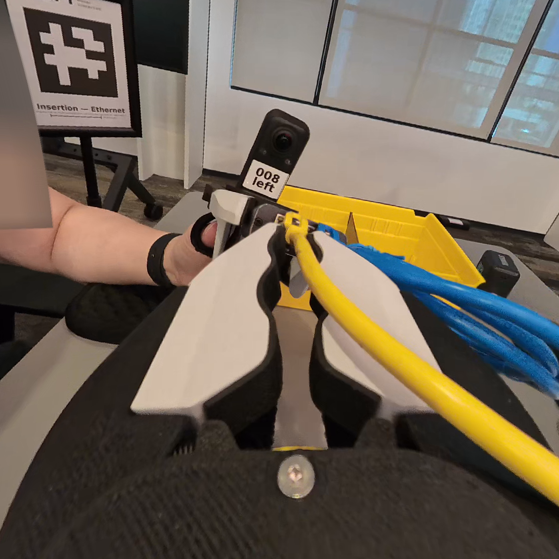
<question>What's the distance to point column 209, row 461 from the camera position (meters)? Tell me briefly.</question>
<answer>0.056 meters from the camera.</answer>
<question>what depth is point column 324, row 65 at
(Unit: meters) Tell me briefly.</question>
<answer>Close to 2.404 meters.</answer>
<question>What's the range from the camera to point column 165, row 270 (meters)? Tell me briefly.</question>
<answer>About 0.349 meters.</answer>
<question>Quick one: depth of point column 190, row 506 (meters)? Tell me briefly.</question>
<answer>About 0.051 meters from the camera.</answer>
